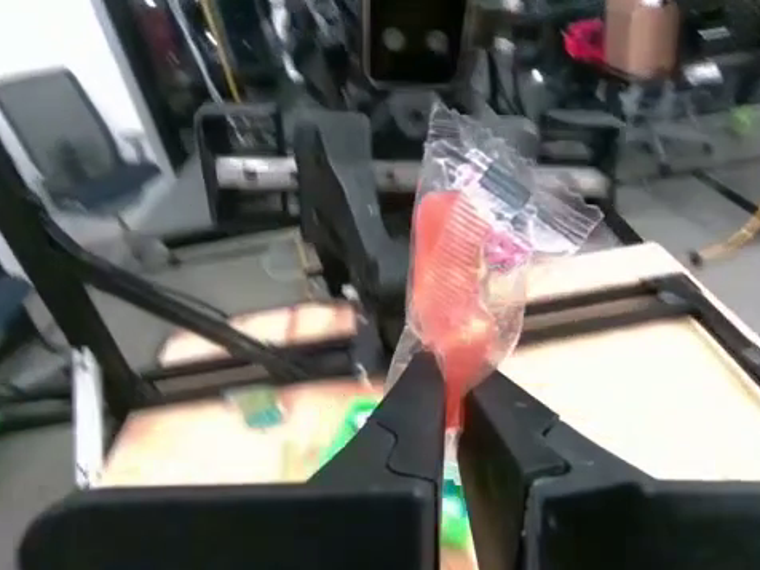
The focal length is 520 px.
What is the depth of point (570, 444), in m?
0.07
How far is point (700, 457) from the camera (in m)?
0.47
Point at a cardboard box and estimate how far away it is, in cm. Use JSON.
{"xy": [631, 34], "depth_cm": 200.5}
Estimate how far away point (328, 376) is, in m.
0.65
